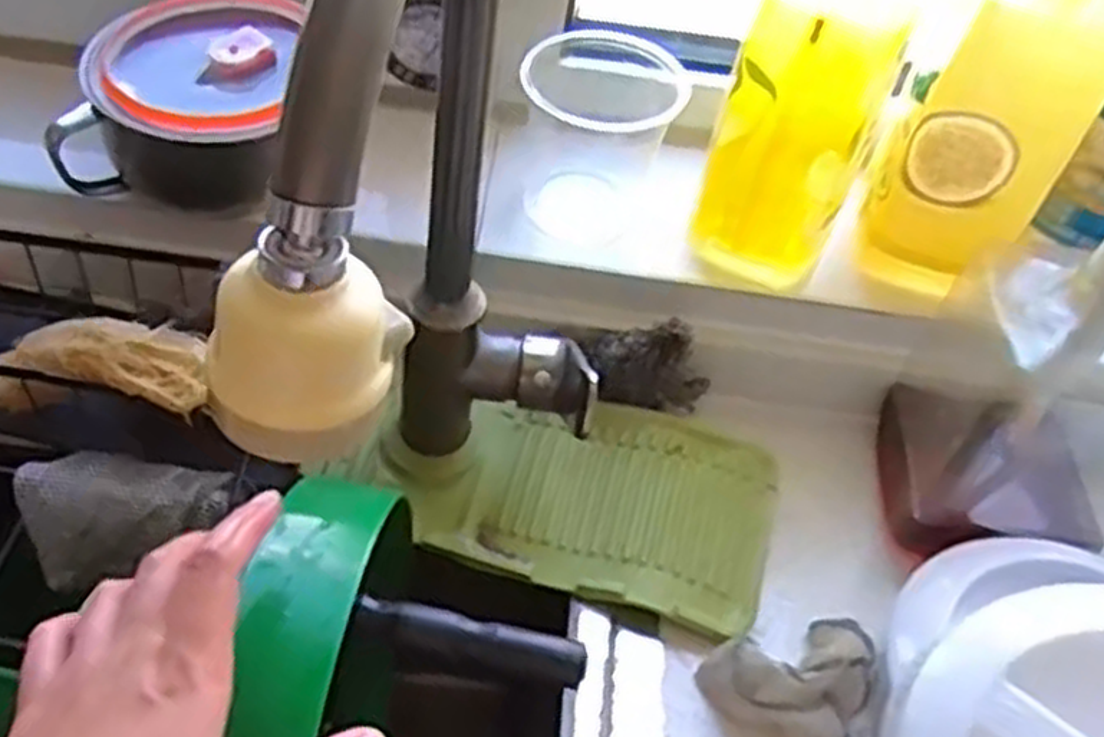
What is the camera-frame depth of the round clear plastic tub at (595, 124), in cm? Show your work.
Opposite edges: (596, 28), (596, 246)
Real size across the view ~ 13.8 cm
Size in the image = 246 - 28 = 218 px
Focal length ~ 1050 px
Depth = focal length * real size / size in the image = 1050 * 13.8 / 218 = 66.5 cm
